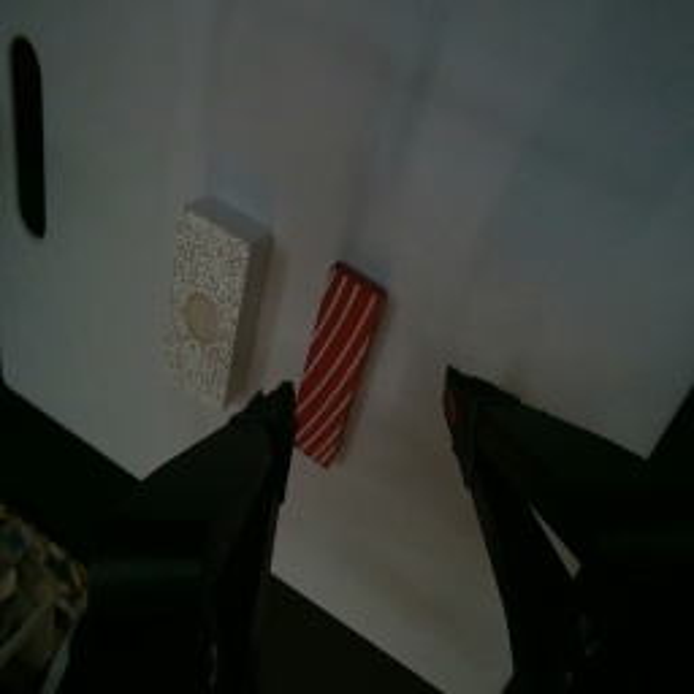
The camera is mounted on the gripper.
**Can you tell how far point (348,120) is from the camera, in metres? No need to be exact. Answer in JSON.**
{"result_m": 0.18}

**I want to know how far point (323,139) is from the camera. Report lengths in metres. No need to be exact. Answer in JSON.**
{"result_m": 0.19}

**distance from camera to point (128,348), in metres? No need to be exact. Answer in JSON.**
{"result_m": 0.25}

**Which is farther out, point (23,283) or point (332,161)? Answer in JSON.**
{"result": "point (23,283)"}

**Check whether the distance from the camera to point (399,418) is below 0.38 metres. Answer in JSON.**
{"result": true}

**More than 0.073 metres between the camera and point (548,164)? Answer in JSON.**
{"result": true}

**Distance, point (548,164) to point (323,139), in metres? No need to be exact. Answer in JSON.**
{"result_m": 0.09}

